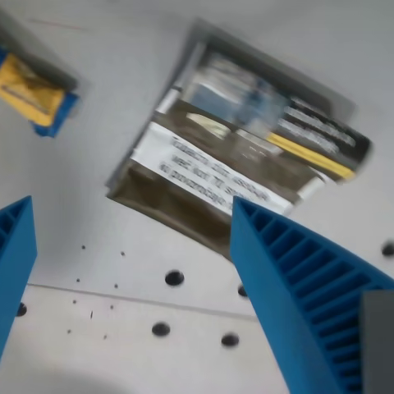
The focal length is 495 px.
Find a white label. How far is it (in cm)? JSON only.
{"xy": [199, 171], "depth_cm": 40.8}
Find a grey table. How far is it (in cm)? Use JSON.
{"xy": [117, 271], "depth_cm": 45.6}
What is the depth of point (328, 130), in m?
0.364
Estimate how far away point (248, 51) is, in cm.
37.4
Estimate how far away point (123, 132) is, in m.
0.400
